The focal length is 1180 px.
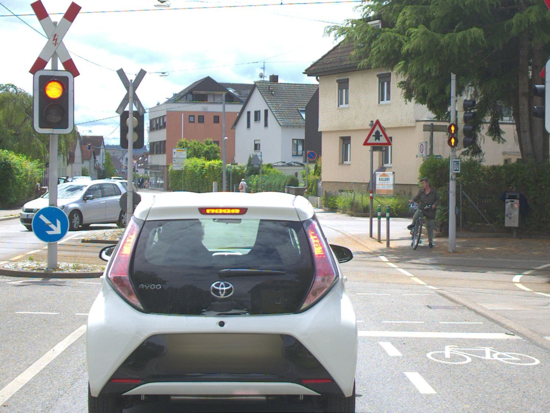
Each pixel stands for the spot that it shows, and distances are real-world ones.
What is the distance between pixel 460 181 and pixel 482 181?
799mm

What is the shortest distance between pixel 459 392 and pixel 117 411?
3.09 metres

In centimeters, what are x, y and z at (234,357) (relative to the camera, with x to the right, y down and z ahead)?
(-24, 88, 690)

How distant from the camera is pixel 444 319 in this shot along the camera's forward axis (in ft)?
46.8

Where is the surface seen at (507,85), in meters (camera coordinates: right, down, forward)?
(5.63, -2.90, 28.56)

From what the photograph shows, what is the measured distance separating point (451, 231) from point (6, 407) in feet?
78.0

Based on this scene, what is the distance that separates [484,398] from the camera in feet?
28.5

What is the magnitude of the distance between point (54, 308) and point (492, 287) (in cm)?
867

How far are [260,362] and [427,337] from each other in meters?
5.61

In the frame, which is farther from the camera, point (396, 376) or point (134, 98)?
point (134, 98)

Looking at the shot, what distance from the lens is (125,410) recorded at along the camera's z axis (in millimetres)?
7078

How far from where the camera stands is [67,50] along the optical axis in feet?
62.4

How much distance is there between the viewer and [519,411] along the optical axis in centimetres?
816

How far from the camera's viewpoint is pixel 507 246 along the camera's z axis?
28.3 m

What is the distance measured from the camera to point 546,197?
29.6m

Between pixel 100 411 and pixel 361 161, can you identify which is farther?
pixel 361 161

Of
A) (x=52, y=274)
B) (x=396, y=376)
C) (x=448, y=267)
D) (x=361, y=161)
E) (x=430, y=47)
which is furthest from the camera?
(x=361, y=161)

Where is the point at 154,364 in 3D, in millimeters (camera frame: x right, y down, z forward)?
(-682, 891, 6677)

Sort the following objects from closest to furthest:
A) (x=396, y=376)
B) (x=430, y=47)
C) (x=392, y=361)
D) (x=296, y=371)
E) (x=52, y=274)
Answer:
(x=296, y=371), (x=396, y=376), (x=392, y=361), (x=52, y=274), (x=430, y=47)

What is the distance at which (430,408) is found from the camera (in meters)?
8.21

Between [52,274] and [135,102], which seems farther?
[135,102]

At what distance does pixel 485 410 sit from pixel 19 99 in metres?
68.2

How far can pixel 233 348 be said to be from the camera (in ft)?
22.7
